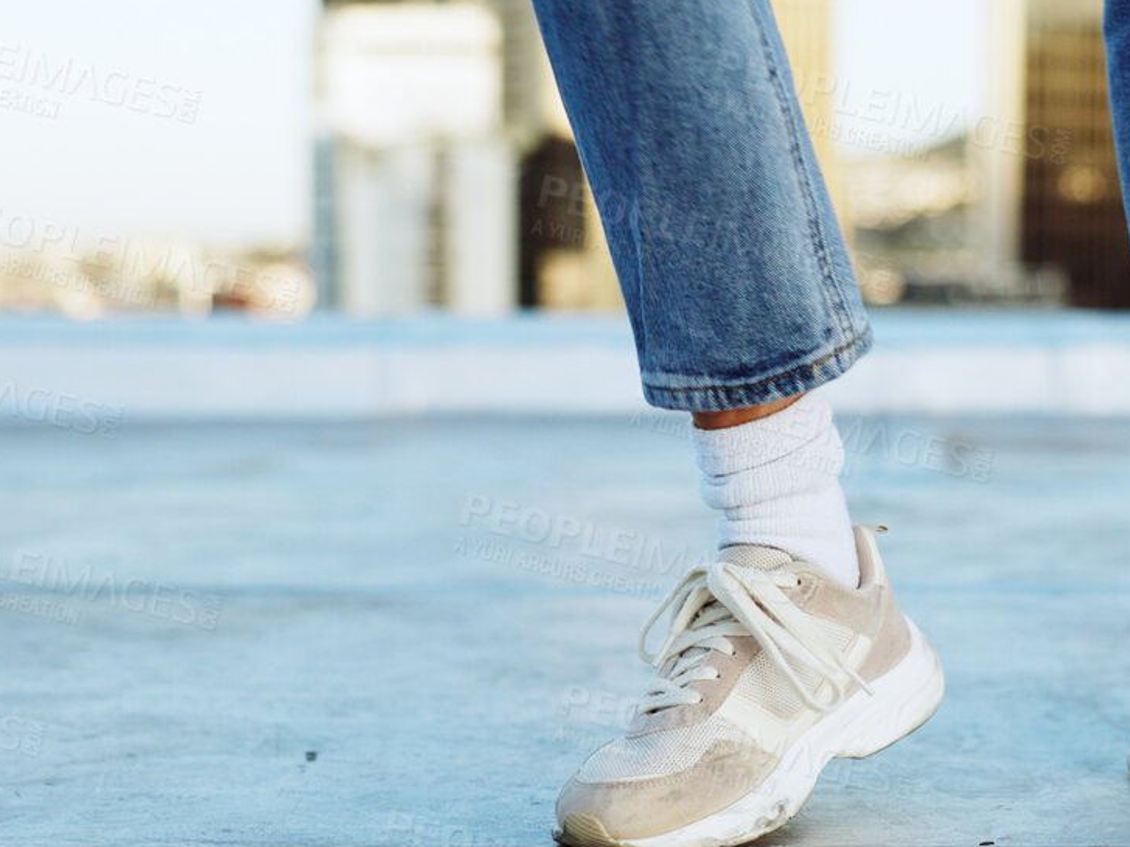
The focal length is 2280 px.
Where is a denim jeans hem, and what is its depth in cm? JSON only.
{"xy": [762, 384], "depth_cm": 112.8}
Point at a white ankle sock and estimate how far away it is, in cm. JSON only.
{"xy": [781, 487], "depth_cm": 117.5}
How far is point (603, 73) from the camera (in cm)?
109.5
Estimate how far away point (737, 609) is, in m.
1.145
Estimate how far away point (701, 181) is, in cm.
109.9
